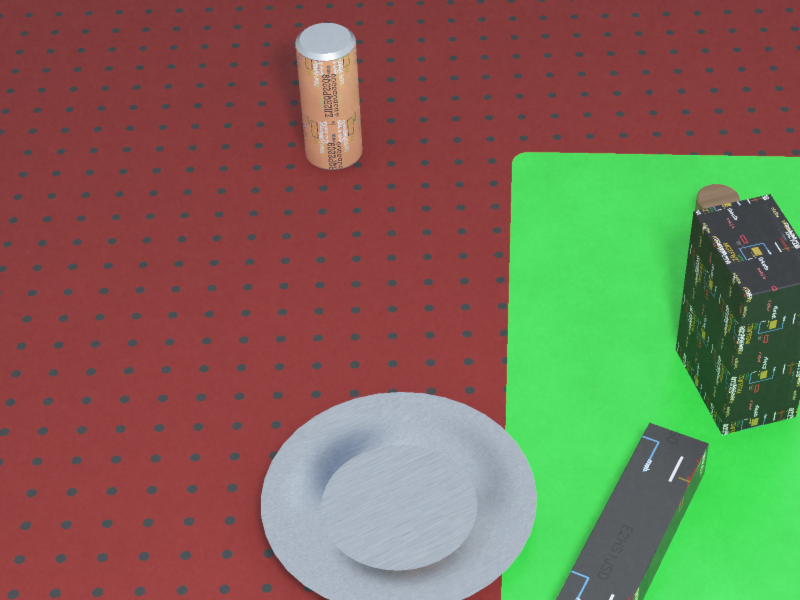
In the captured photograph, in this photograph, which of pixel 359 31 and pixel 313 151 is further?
pixel 359 31

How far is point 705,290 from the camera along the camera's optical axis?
1.278 m

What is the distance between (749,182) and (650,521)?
0.428 meters

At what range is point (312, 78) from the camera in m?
1.469

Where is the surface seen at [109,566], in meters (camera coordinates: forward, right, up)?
(1.246, -0.216, -0.198)

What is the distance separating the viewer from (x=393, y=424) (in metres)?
1.319

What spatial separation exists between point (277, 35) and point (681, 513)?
70.3cm

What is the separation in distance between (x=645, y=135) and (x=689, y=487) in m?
0.440

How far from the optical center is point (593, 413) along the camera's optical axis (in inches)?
52.52

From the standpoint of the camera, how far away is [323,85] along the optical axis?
4.828ft

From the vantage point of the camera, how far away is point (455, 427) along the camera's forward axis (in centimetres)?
131.3

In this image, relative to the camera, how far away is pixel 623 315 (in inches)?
55.42

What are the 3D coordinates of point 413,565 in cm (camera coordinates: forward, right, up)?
(123.3, 1.0, -19.5)

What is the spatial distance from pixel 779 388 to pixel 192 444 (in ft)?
1.509

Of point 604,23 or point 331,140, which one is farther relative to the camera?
point 604,23

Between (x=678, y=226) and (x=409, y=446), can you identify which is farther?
(x=678, y=226)

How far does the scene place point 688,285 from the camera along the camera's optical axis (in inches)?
51.69
